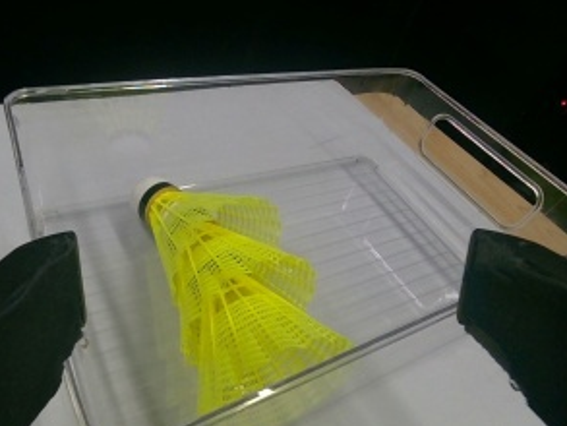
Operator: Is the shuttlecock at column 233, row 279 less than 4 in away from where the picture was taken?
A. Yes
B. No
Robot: B
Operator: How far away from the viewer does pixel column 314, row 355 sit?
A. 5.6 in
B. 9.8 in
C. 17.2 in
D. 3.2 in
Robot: A
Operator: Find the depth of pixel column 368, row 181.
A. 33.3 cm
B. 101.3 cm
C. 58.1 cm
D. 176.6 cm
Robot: A
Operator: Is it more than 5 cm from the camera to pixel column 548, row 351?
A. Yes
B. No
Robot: A
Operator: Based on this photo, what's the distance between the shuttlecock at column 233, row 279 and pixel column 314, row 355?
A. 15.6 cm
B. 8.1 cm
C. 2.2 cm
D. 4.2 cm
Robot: D
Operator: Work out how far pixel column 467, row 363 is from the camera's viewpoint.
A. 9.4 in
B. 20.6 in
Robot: A
